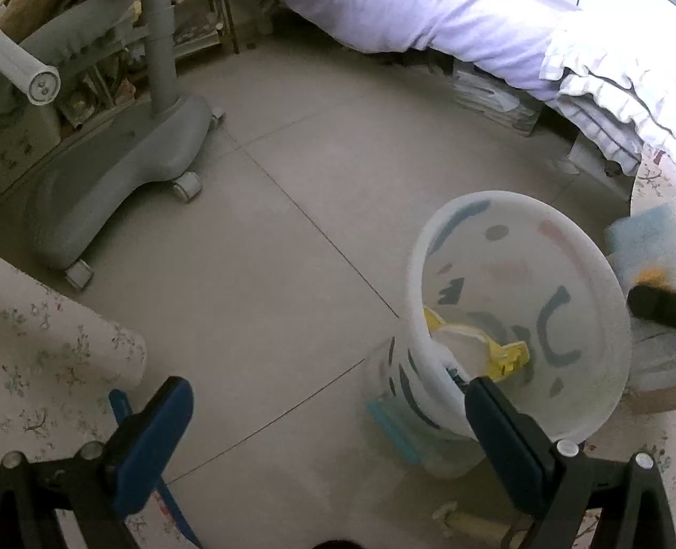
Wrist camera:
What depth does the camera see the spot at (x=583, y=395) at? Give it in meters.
0.184 m

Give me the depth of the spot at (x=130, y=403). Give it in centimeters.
43.0 cm

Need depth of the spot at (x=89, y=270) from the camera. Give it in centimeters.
53.6 cm

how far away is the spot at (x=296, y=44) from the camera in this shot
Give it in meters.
1.143 m

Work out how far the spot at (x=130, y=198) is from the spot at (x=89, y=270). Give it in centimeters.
21.9 cm

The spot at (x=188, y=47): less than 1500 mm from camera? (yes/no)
yes

